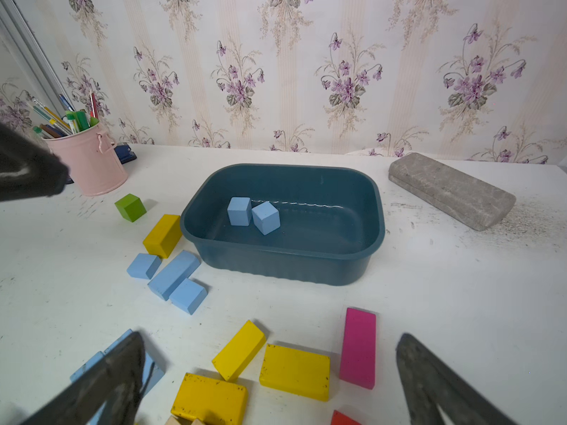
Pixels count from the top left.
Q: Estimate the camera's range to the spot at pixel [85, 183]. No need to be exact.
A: About 18 in.
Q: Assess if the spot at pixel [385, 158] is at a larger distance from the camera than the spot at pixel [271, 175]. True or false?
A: True.
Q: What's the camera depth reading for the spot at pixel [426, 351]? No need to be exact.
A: About 3 in.
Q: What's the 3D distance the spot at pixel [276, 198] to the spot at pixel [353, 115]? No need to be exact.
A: About 10 in.
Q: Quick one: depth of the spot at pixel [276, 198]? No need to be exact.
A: About 16 in.
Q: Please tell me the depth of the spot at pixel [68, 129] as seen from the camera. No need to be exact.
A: About 17 in.
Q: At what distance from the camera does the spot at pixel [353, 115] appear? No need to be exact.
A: About 21 in.
